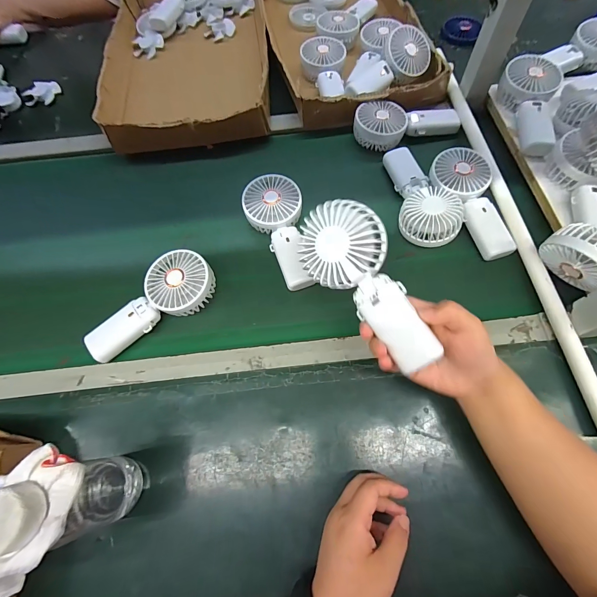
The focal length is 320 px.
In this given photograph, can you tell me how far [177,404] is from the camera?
391mm

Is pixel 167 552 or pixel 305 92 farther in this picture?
pixel 305 92

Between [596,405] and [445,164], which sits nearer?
[596,405]

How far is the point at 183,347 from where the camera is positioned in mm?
441

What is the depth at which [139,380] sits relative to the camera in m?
0.411

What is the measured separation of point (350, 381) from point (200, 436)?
0.628 ft

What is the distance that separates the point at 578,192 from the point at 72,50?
1056 mm

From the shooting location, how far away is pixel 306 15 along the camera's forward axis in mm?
695

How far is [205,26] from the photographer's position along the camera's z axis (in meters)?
0.723

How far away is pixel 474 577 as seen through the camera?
30.9 centimetres

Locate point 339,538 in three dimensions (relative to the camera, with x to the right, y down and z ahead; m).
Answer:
(0.037, 0.213, 0.278)

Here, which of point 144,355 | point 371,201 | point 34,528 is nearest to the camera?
point 34,528

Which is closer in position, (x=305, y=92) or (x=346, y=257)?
(x=346, y=257)

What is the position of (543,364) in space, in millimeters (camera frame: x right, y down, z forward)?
(302, 82, 380)

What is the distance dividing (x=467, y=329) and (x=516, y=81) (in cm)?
48.5

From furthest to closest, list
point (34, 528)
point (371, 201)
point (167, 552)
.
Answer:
1. point (371, 201)
2. point (167, 552)
3. point (34, 528)

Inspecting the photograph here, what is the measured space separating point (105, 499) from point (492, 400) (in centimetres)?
40.1

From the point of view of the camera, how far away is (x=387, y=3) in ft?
2.268

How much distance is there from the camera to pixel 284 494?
346 millimetres

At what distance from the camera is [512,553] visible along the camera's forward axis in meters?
0.315

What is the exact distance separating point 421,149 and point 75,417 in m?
0.642

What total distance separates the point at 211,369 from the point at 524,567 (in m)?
0.399

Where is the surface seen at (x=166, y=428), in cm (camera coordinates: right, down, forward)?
(-16.1, 15.9, 39.2)
